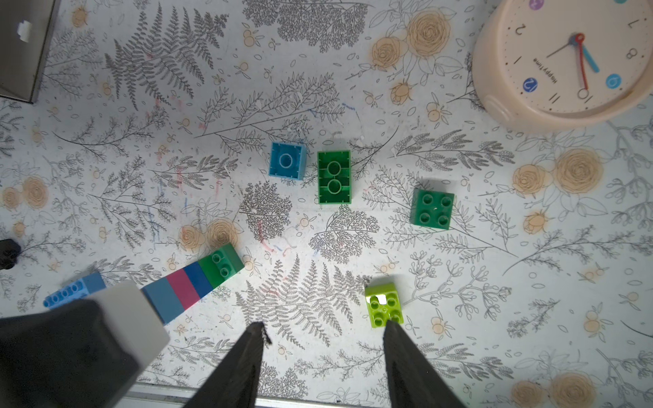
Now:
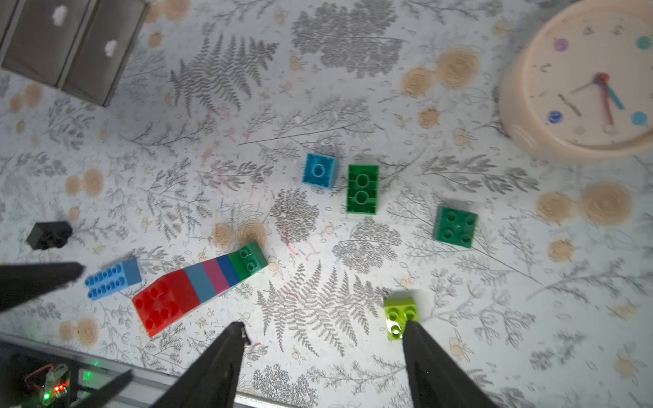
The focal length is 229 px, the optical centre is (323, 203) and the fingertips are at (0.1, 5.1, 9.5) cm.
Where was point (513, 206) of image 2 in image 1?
[489, 181]
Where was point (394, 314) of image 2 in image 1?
[375, 302]
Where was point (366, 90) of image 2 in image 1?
[331, 65]
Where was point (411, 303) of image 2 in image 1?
[392, 289]
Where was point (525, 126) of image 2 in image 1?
[500, 96]
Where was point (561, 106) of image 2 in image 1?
[536, 72]
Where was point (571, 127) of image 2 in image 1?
[546, 95]
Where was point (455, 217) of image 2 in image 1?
[431, 199]
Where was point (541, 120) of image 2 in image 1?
[516, 89]
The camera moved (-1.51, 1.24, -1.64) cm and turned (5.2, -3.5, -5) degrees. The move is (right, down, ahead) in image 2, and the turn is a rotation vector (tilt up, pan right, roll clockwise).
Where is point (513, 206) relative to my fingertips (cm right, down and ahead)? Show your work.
In image 1: (489, 181)
Lens distortion: small, but non-square pixels can throw off triangulation
Estimated depth ≈ 22.8 cm
Right of the camera = (x - centre x) × depth / focal length = (513 - 323) × 22.8 / 229 = 18.9 cm
Down from the camera = (y - centre y) × depth / focal length = (206 - 203) × 22.8 / 229 = 0.3 cm
Offset = (right, down, depth) - fingertips = (18.9, 0.3, 22.8) - (0.1, 5.1, 9.5) = (18.8, -4.8, 13.3) cm
Would closing now pinch that exact spot? no
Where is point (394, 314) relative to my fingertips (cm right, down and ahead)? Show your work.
In image 1: (375, 302)
Lens distortion: small
With the camera's turn undone = (375, 302) rotated by (-5.2, 3.5, 5) degrees = (382, 335)
Disparity in y = 335 - 314 = 21 px
Pixels from centre = 335 - 203 = 132 px
Depth = (focal length × move down - pixels from centre × move ahead) / disparity = (229 × 1.24 - 132 × (-1.64)) / 21 = (283.96 - (-216.48)) / 21 = 500.44 / 21 = 23.8 cm
Right of the camera ≈ 7.4 cm
Down from the camera ≈ 10.7 cm
Offset = (right, down, depth) - fingertips = (7.4, 10.7, 23.8) - (0.1, 5.1, 9.5) = (7.3, 5.6, 14.3) cm
Would closing now pinch that exact spot? no
